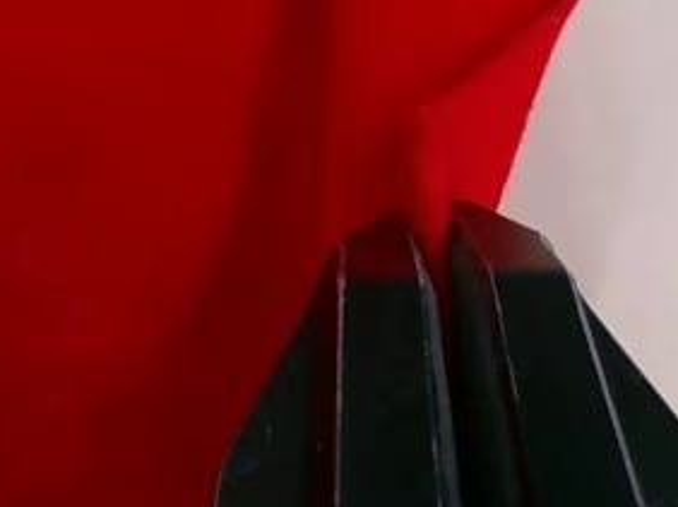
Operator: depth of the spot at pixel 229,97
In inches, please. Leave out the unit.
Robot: 5.4
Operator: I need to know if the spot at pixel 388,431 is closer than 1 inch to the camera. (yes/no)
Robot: no
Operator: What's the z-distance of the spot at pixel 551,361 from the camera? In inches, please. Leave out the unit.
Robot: 2.6
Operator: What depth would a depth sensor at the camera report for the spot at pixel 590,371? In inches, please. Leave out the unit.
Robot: 2.6
